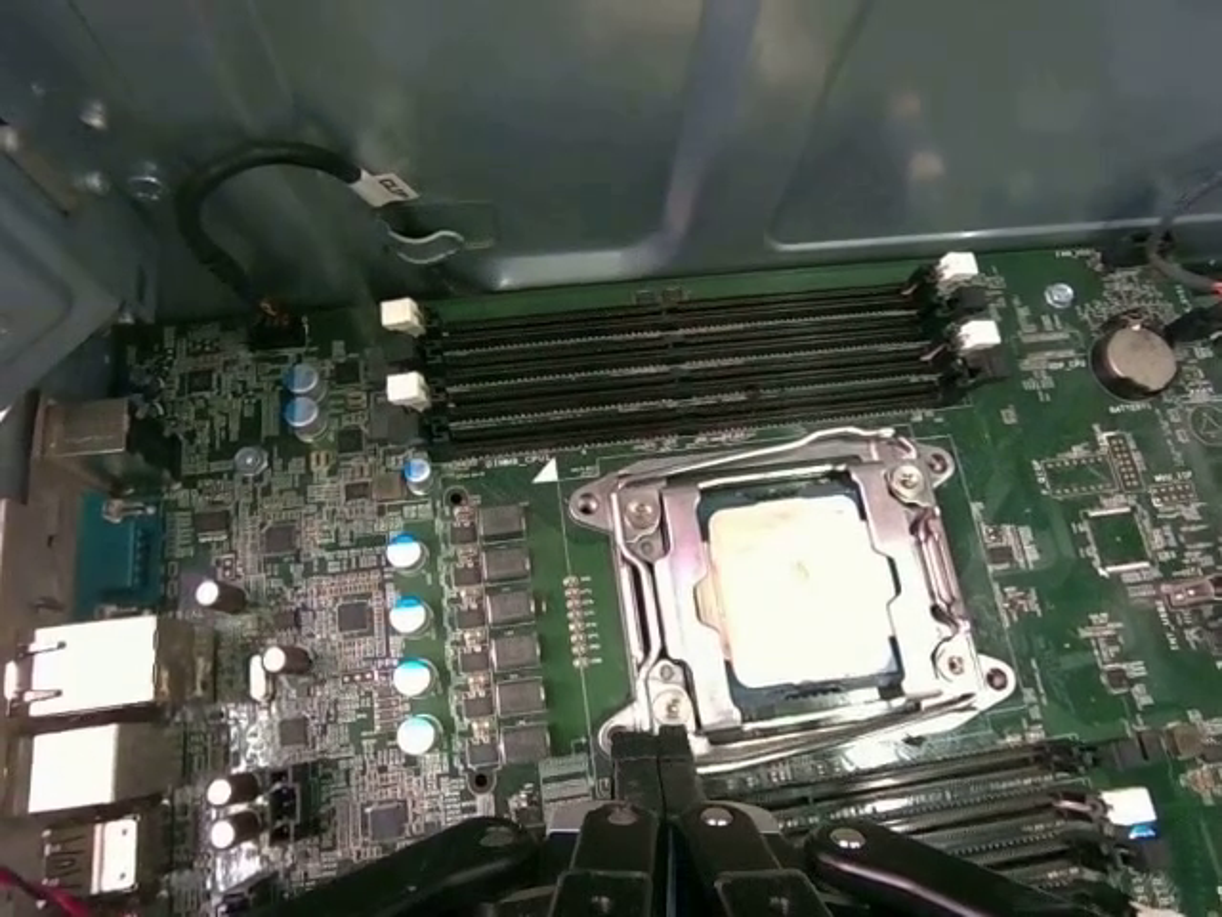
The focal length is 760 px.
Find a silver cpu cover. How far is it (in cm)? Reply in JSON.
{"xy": [795, 619], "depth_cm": 17.8}
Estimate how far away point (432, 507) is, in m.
0.188
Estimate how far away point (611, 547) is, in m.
0.188
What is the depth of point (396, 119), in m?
0.149
